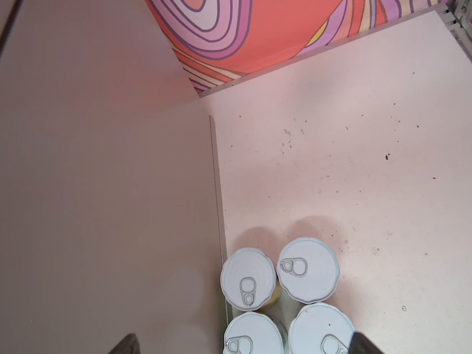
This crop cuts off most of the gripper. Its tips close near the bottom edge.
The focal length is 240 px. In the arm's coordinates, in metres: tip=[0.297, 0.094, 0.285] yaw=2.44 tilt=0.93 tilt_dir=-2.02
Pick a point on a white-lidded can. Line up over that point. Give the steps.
White-lidded can: at (323, 330)
Spot straight below the gripper: (296, 332)
Error right in the image ≈ 0.029 m
Error up in the image ≈ 0.003 m
Image right, in the arm's axes = (cos(yaw), sin(yaw)) = (cos(2.44), sin(2.44)) = (-0.764, 0.645)
Image up, in the arm's axes = (-sin(yaw), cos(yaw)) = (-0.645, -0.764)
Move = error right * image right + error up * image up = 0.029 * (-0.764, 0.645) + 0.003 * (-0.645, -0.764) = (-0.024, 0.016) m
Goal = tip + move = (0.297, 0.094) + (-0.024, 0.016) = (0.273, 0.110) m
Distance to move = sqrt((-0.024)^2 + 0.016^2) = 0.029 m
Lined up before moving (within 0.02 m)? 0.029 >= 0.02, so no
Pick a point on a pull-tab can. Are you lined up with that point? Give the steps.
Pull-tab can: at (255, 351)
Spot straight below the gripper: (296, 332)
Error right in the image ≈ -0.050 m
Error up in the image ≈ -0.019 m
Image right, in the arm's axes = (cos(yaw), sin(yaw)) = (cos(2.44), sin(2.44)) = (-0.764, 0.645)
Image up, in the arm's axes = (-sin(yaw), cos(yaw)) = (-0.645, -0.764)
Move = error right * image right + error up * image up = -0.050 * (-0.764, 0.645) + (-0.019) * (-0.645, -0.764) = (0.050, -0.018) m
Goal = tip + move = (0.297, 0.094) + (0.050, -0.018) = (0.347, 0.076) m
Distance to move = sqrt(0.050^2 + (-0.018)^2) = 0.053 m
Lined up (within 0.02 m)? 0.053 >= 0.02, so no
